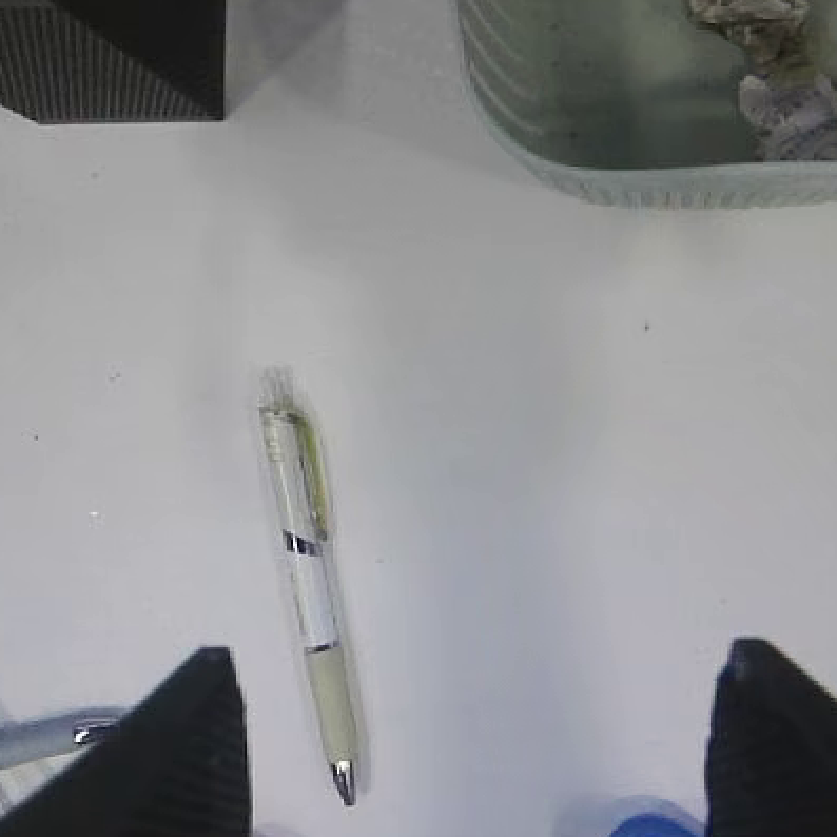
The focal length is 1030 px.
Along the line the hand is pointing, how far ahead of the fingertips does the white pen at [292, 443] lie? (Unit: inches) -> I'd say 8.8 inches.
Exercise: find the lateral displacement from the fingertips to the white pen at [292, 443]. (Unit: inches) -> It's 2.2 inches left.
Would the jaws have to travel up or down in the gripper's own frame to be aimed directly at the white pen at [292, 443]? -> It's down.
